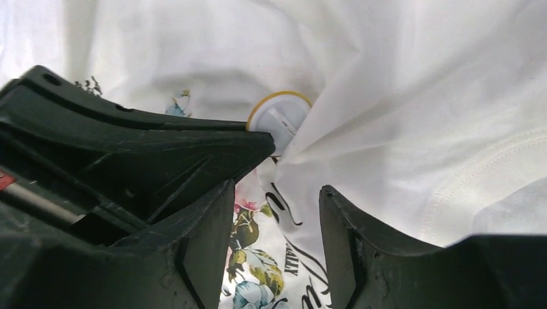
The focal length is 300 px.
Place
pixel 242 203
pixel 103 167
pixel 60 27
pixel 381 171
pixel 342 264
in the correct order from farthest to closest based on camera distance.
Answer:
pixel 60 27, pixel 242 203, pixel 381 171, pixel 103 167, pixel 342 264

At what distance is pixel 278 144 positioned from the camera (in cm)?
18.2

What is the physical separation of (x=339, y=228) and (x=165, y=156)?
94 mm

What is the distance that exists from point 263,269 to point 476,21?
0.703 feet

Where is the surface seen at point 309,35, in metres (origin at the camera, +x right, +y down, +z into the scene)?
(0.023, -0.075, 0.187)

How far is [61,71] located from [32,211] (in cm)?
23.4

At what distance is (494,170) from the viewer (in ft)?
0.519

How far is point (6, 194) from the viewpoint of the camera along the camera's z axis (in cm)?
11.1

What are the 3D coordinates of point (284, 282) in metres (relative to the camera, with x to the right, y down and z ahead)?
(0.009, 0.102, 0.232)

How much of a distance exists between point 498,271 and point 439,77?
0.512ft

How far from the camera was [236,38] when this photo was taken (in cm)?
20.9

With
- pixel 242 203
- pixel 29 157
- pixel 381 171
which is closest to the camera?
pixel 29 157

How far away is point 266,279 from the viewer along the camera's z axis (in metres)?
0.239

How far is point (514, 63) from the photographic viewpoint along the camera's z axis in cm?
14.1

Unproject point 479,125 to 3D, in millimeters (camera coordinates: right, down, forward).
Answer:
(113, -16, 157)

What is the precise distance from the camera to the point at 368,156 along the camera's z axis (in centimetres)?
18.6

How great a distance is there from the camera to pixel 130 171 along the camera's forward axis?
144 mm

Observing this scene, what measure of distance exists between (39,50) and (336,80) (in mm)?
307

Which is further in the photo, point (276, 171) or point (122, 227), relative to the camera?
point (276, 171)

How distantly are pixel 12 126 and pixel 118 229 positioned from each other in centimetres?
5.9

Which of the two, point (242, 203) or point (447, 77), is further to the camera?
point (242, 203)

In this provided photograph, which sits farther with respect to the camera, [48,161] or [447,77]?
[447,77]

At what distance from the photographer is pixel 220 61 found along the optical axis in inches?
8.59
